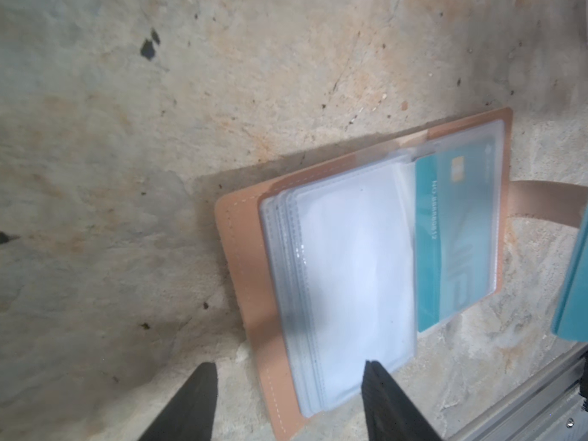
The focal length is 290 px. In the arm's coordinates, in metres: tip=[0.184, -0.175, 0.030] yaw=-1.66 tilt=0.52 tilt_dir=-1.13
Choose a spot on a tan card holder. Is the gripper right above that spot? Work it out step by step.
Tan card holder: pixel (241, 259)
Where the gripper would land: (259, 332)
Gap right in the image ≈ -0.006 m
Gap up in the image ≈ 0.031 m
Image right, in the arm's axes = (cos(yaw), sin(yaw)) = (cos(-1.66), sin(-1.66)) = (-0.089, -0.996)
Image up, in the arm's axes = (-sin(yaw), cos(yaw)) = (0.996, -0.089)
Move = gap right · image right + gap up · image up = -0.006 · (-0.089, -0.996) + 0.031 · (0.996, -0.089) = (0.031, 0.003) m
Goal = tip + move = (0.184, -0.175) + (0.031, 0.003) = (0.215, -0.172) m
Length of the move = √(0.031² + 0.003²) = 0.031 m
Lined up (within 0.02 m)? 0.031 ≥ 0.02, so no
